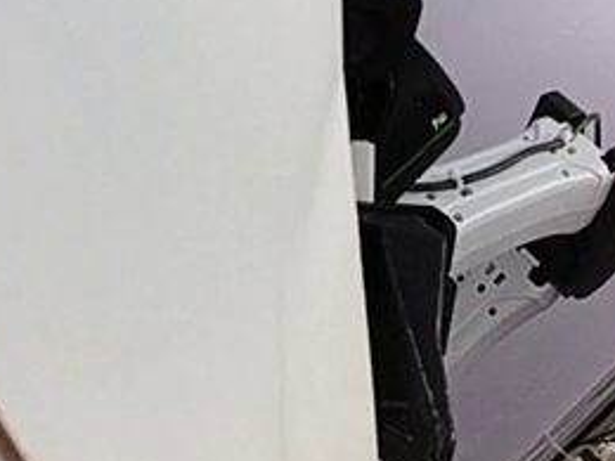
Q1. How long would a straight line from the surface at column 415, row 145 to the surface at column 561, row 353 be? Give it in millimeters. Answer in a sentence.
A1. The Euclidean distance from the surface at column 415, row 145 to the surface at column 561, row 353 measures 571 millimeters.

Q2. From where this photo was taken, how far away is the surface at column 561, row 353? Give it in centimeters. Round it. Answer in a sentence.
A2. The camera is separated from the surface at column 561, row 353 by 83 centimeters.

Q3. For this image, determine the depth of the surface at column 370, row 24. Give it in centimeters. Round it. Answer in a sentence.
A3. The depth of the surface at column 370, row 24 is 31 centimeters.

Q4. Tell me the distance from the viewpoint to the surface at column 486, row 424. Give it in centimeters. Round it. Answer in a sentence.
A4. The distance from the camera to the surface at column 486, row 424 is 85 centimeters.

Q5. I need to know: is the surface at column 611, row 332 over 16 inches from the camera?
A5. yes

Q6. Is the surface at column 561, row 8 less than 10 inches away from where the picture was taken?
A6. no

